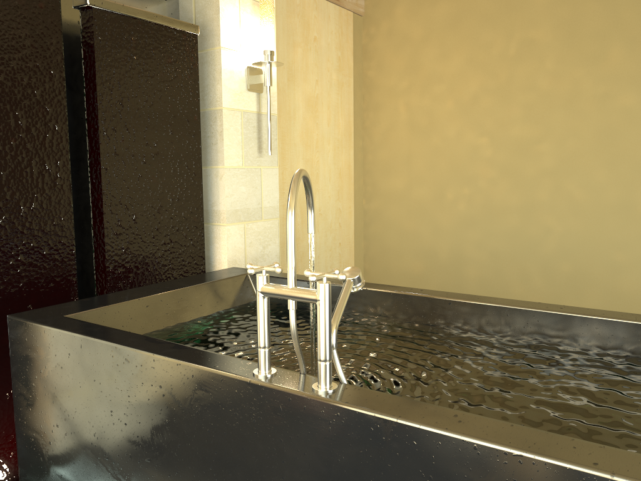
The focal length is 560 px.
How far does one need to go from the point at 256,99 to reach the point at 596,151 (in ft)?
7.74

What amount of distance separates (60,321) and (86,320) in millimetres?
123

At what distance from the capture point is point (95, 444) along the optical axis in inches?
62.4

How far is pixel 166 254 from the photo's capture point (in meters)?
2.69

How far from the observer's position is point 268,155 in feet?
10.2

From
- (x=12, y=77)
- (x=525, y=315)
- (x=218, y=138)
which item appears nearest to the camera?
(x=525, y=315)

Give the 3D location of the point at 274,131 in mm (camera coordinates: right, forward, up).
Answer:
(-273, 3290, 594)

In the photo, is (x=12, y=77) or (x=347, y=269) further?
(x=12, y=77)

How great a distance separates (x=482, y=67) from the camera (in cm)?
419

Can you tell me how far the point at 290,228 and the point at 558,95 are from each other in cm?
339

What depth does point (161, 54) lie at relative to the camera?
2600mm

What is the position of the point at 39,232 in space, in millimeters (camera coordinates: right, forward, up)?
(-1093, 2161, -2)

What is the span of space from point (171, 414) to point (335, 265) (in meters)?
3.20

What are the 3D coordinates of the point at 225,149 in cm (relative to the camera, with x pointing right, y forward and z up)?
(-51, 295, 44)

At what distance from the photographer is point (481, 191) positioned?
4281 millimetres

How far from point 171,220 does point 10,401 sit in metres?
1.02

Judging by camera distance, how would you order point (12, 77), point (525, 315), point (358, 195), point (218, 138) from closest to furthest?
point (525, 315) < point (12, 77) < point (218, 138) < point (358, 195)

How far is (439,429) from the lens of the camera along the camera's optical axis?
973 millimetres

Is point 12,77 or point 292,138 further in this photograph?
point 292,138

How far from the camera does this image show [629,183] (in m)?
3.72

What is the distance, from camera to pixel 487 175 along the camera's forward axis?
4243 millimetres

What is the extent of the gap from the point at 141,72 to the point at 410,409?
2052mm

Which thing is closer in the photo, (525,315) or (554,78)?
(525,315)
